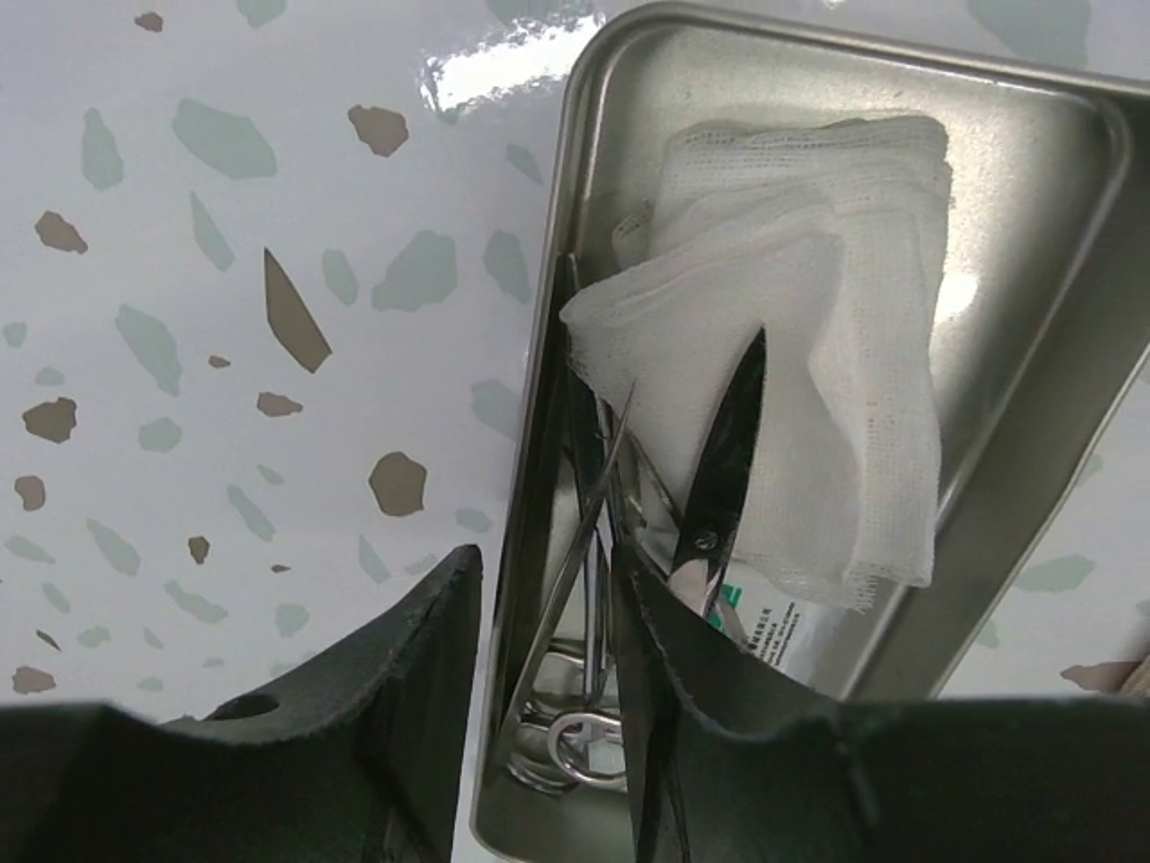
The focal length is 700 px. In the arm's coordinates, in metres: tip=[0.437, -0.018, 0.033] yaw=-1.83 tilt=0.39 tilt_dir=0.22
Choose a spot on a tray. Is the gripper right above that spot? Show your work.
Tray: at (809, 40)
Where the gripper would land: (562, 514)
Offset right in the image ≈ 0.040 m
Offset up in the image ≈ 0.095 m
Image right, in the arm's axes = (cos(yaw), sin(yaw)) = (cos(-1.83), sin(-1.83)) = (-0.256, -0.967)
Image up, in the arm's axes = (-sin(yaw), cos(yaw)) = (0.967, -0.256)
Move = offset right * image right + offset up * image up = 0.040 * (-0.256, -0.967) + 0.095 * (0.967, -0.256) = (0.082, -0.063) m
Target = tip + move = (0.437, -0.018) + (0.082, -0.063) = (0.519, -0.081) m
Distance to move = sqrt(0.082^2 + (-0.063)^2) = 0.103 m
Lined up (within 0.02 m)? 0.103 >= 0.02, so no
